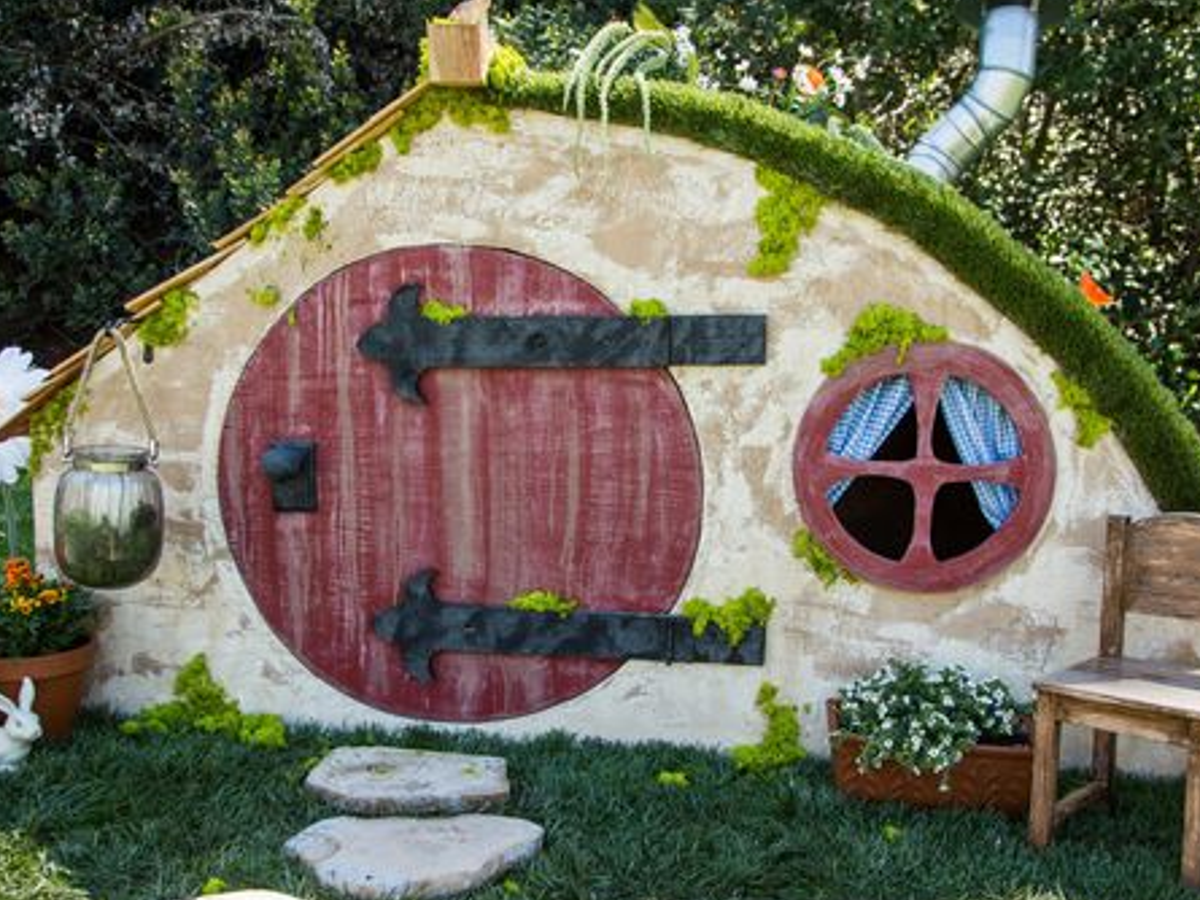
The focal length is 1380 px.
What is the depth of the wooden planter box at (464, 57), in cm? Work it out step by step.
Opposite edges: (425, 45), (494, 45)
Physical size ≈ 22.7 cm
Size in the image = 494 − 425 = 69 px
Depth = focal length × physical size / size in the image = 1380 × 22.7 / 69 = 454.0 cm
